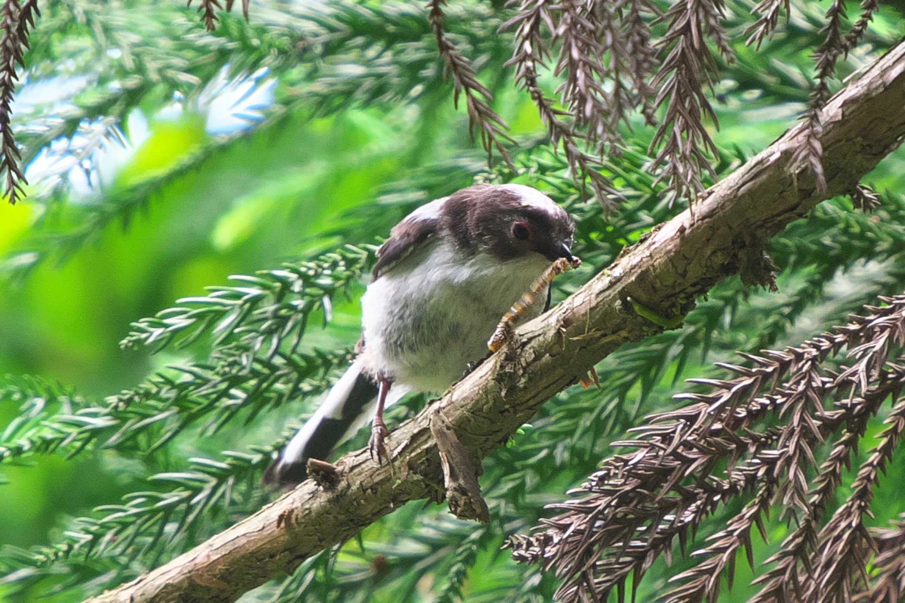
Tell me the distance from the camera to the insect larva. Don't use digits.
twenty-four centimetres

